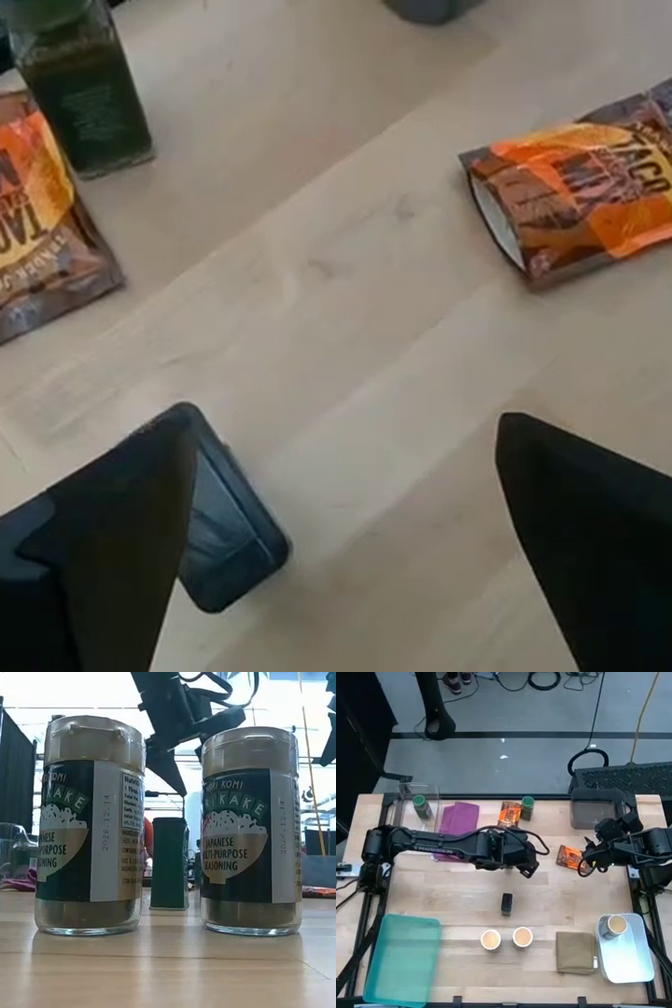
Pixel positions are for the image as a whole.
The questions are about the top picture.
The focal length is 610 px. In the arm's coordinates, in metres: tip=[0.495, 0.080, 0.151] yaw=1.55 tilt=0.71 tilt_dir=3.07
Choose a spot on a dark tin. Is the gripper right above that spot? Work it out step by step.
Dark tin: at (225, 538)
Spot straight below the gripper: (294, 517)
Error right in the picture ≈ -0.024 m
Error up in the picture ≈ -0.012 m
Picture right, in the arm's axes = (cos(yaw), sin(yaw)) = (cos(1.55), sin(1.55)) = (0.021, 1.000)
Picture up, in the arm's axes = (-sin(yaw), cos(yaw)) = (-1.000, 0.021)
Move = error right · picture right + error up · picture up = -0.024 · (0.021, 1.000) + (-0.012) · (-1.000, 0.021) = (0.011, -0.024) m
New position = tip + move = (0.495, 0.080) + (0.011, -0.024) = (0.506, 0.056) m
Length of the move = √(0.011² + (-0.024)²) = 0.026 m
Lined up (within 0.02 m)? 0.026 ≥ 0.02, so no
